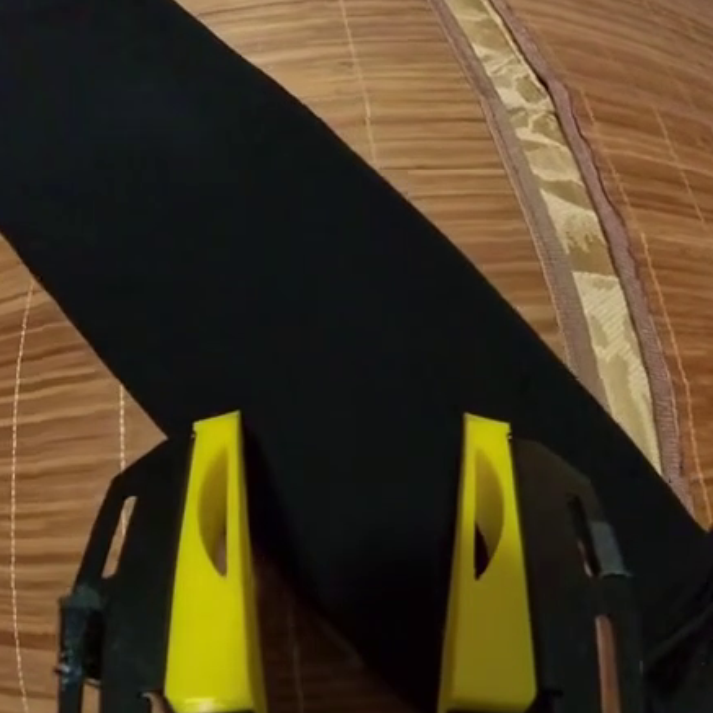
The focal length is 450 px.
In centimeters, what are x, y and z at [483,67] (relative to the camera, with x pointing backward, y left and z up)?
(-31.2, -9.5, 22.5)

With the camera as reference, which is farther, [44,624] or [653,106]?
[653,106]

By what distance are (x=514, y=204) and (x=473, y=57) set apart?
0.157 metres

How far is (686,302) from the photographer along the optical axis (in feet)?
0.795

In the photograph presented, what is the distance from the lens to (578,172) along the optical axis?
0.899 ft

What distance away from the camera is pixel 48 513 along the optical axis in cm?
18.9

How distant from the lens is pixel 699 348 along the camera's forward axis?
0.231m

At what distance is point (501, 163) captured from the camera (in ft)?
0.888

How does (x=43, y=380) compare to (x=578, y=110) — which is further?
(x=578, y=110)

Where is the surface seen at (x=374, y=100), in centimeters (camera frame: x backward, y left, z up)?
(-29.0, -1.2, 17.5)

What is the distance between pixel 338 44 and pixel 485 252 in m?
0.218

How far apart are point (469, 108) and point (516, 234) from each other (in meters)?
0.110

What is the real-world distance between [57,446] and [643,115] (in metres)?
0.469

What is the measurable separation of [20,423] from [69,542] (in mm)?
73

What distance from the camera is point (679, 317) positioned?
0.238 metres

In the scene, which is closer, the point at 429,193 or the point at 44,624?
the point at 44,624

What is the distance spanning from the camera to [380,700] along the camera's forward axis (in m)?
0.160

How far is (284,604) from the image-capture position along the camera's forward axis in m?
0.176

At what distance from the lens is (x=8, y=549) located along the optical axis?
0.181m

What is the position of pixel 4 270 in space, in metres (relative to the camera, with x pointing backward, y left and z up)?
(-0.243, 0.224, 0.065)

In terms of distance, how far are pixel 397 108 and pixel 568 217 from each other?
0.132m
